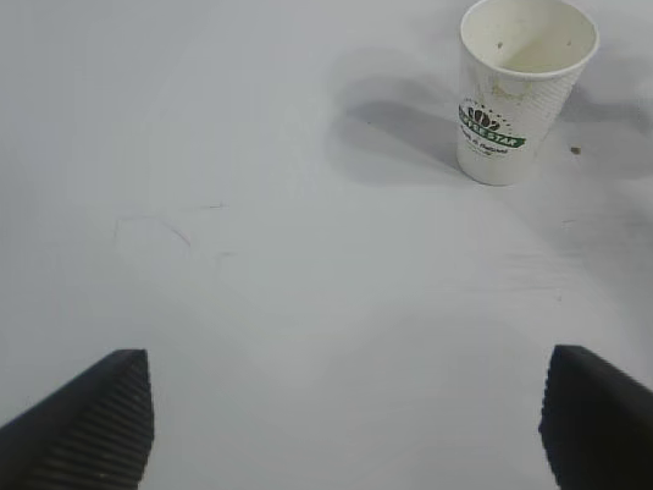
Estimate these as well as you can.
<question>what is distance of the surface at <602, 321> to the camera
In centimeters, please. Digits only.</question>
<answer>41</answer>
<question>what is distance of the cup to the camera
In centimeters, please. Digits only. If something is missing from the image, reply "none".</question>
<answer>38</answer>
